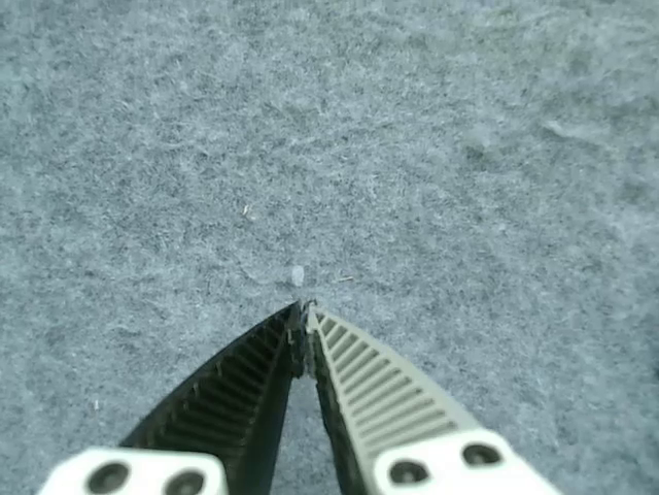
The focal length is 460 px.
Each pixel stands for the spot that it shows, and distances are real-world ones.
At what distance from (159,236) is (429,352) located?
0.09m

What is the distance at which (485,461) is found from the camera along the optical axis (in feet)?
0.24

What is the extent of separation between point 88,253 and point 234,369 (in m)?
0.08

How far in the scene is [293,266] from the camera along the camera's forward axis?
0.15 m

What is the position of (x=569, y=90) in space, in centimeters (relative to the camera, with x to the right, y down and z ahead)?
(7.1, -4.6, 13.6)

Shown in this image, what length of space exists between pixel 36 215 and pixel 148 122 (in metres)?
0.05

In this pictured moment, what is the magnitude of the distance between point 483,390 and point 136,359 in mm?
113

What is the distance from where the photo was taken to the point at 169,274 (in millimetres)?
152

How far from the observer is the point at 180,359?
0.15m

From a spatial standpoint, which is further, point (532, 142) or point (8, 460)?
point (8, 460)

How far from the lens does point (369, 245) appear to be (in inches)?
5.70

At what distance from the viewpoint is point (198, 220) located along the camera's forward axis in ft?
0.49

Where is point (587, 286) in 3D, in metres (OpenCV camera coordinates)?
(0.078, 0.011, 0.140)

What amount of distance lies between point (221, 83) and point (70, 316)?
0.301 feet

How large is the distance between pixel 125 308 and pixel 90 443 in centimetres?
4.9

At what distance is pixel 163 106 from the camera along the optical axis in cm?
14.9

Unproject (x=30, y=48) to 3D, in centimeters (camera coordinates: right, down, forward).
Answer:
(-9.7, -6.5, 15.2)

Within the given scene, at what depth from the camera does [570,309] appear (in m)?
0.14

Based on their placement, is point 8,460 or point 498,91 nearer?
point 498,91

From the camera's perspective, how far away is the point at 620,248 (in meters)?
0.14
